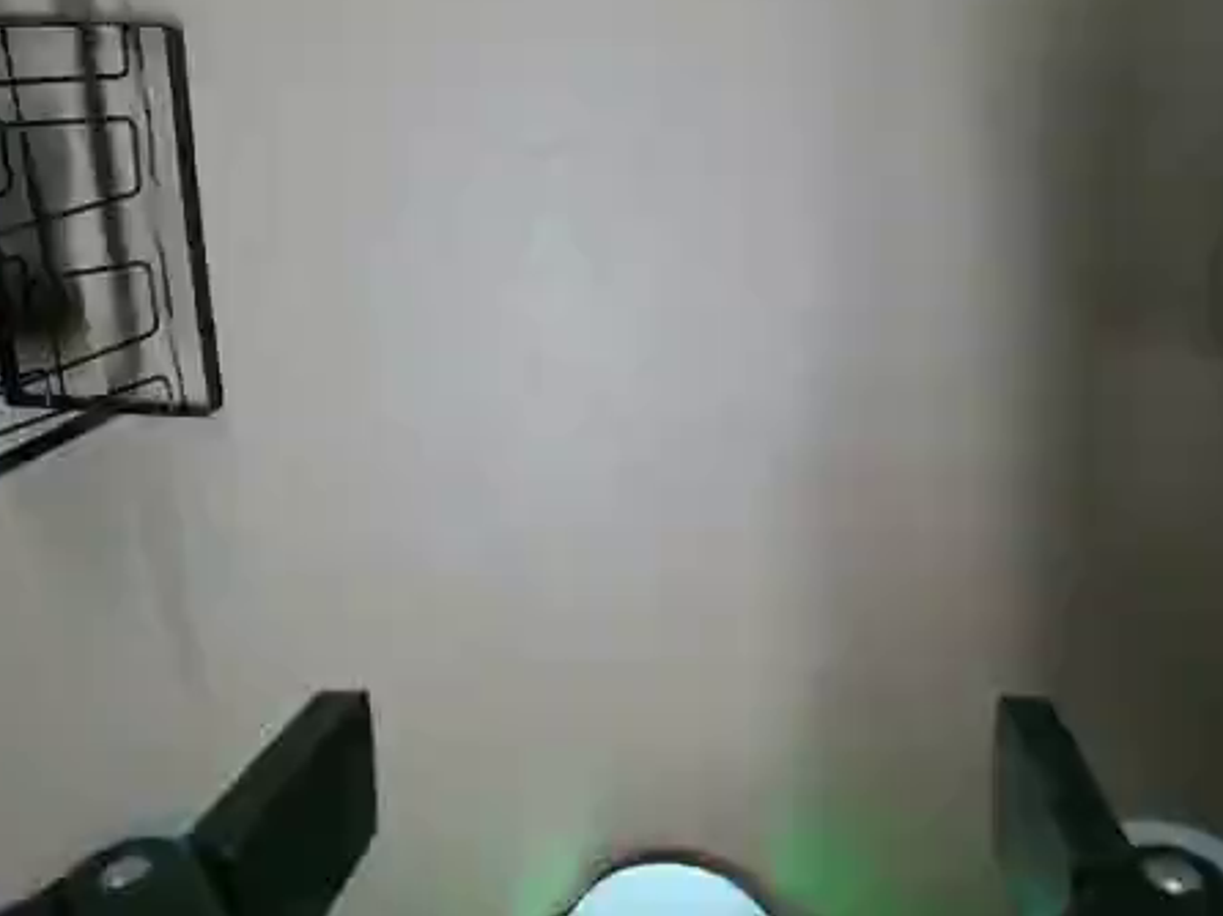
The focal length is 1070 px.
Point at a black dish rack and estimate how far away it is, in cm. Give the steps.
Location: (64, 133)
Endpoints: (43, 17), (43, 453)
Size in pixels = 453 - 17 = 436 px
Physical size ~ 24.7 cm
Depth = focal length * physical size / size in pixels = 1070 * 24.7 / 436 = 60.6 cm
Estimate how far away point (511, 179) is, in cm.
60.0
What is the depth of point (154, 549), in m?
0.683
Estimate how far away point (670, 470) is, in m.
0.644
